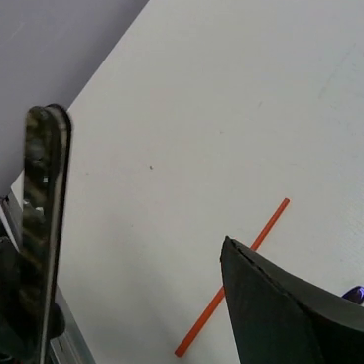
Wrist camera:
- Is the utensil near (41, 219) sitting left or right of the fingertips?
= left
